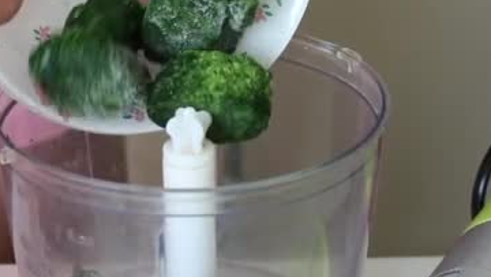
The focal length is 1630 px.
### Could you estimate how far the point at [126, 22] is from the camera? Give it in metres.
0.68 metres

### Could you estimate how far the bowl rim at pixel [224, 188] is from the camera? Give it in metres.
0.61 metres

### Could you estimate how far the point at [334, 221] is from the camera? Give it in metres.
0.65 metres

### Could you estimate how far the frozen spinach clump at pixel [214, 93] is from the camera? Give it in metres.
0.63 metres

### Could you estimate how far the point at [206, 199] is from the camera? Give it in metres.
0.61 metres

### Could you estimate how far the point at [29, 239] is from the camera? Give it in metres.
0.67 metres

